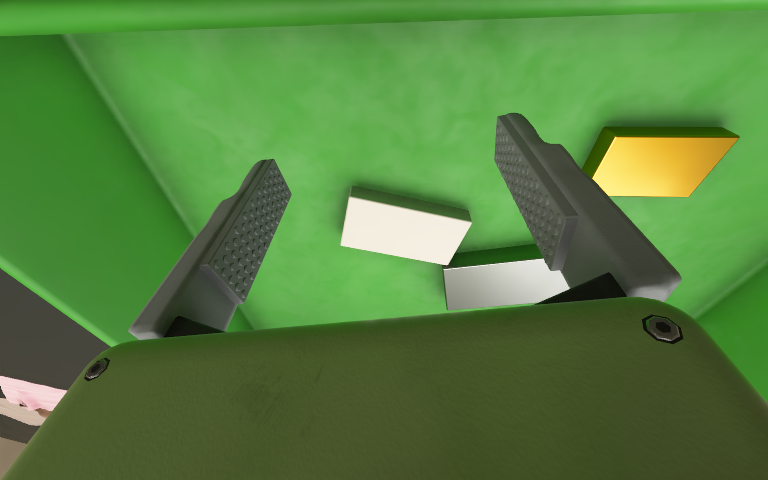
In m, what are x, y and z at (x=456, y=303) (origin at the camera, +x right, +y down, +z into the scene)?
(0.098, 0.086, 0.393)

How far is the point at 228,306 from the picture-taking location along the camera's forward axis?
103 mm

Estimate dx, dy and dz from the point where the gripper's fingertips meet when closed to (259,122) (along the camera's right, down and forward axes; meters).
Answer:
(-0.110, -0.065, 0.117)

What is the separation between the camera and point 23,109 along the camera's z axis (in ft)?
0.633

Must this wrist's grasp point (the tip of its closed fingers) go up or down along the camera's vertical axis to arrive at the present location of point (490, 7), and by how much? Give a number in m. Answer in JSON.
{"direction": "up", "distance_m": 0.033}

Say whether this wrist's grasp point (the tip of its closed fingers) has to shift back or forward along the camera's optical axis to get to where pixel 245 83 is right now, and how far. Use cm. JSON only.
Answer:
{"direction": "forward", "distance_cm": 9.5}

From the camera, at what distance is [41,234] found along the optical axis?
20.3 cm

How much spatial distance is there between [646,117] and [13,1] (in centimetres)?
37.4

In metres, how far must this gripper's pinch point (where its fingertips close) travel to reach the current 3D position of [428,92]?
0.131

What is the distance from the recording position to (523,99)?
23.8 cm

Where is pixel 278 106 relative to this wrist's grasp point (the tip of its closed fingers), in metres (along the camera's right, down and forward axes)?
(-0.090, -0.075, 0.107)

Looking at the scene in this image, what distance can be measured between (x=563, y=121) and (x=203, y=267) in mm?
285

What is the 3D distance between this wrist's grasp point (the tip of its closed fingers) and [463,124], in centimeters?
14.6

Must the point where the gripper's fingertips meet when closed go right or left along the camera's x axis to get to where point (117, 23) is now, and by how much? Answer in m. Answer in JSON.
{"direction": "left", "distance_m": 0.088}

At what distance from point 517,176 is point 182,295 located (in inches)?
4.64

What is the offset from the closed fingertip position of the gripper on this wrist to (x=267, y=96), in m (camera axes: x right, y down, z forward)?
(-0.097, -0.081, 0.102)

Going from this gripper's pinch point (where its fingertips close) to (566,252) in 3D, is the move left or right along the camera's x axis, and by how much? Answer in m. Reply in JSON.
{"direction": "right", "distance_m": 0.053}

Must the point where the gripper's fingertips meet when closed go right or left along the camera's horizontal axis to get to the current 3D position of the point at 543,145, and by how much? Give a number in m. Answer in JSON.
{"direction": "right", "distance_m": 0.055}

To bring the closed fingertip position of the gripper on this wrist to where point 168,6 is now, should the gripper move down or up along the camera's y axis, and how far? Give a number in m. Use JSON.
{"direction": "up", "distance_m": 0.035}

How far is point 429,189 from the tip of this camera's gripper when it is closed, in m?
0.166
